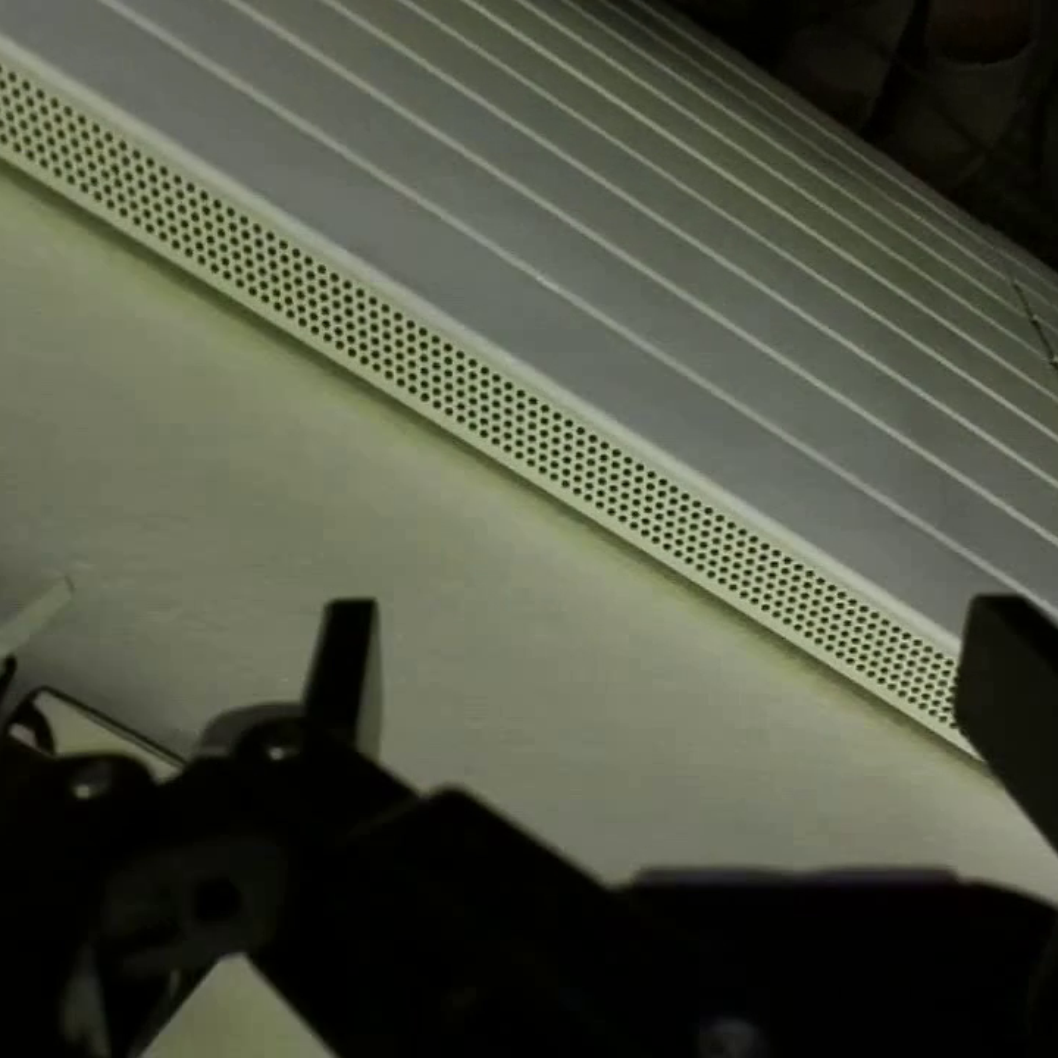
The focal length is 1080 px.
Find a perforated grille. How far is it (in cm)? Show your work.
Location: (682, 526)
Opposite edges: (350, 368), (389, 304)
Size in the image = sqrt((389 - 350)^2 + (368 - 304)^2) = 75 px
Actual size ≈ 2.7 cm
Distance from the camera = focal length * actual size / size in the image = 1080 * 2.7 / 75 = 38.9 cm
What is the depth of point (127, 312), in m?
0.375
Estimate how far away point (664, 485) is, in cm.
39.3
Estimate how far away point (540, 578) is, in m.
0.380
